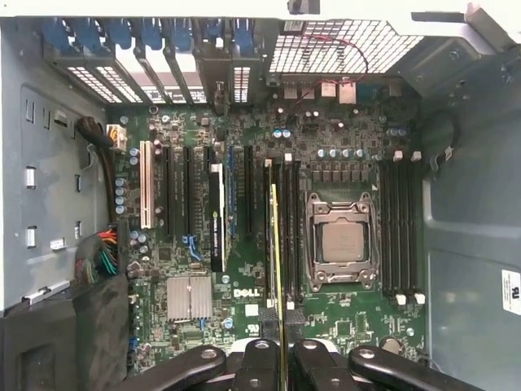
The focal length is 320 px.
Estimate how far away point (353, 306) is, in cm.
33.9
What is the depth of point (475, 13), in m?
0.204
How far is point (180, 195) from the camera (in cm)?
32.9
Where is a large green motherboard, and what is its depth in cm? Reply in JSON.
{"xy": [340, 144], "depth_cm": 34.1}
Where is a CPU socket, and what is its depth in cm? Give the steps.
Pixel: (339, 228)
Endpoints: (339, 202), (342, 282)
Size in the image = sqrt((342 - 339)^2 + (282 - 202)^2) = 80 px
Actual size ≈ 8.3 cm
Depth = focal length * actual size / size in the image = 320 * 8.3 / 80 = 33.2 cm
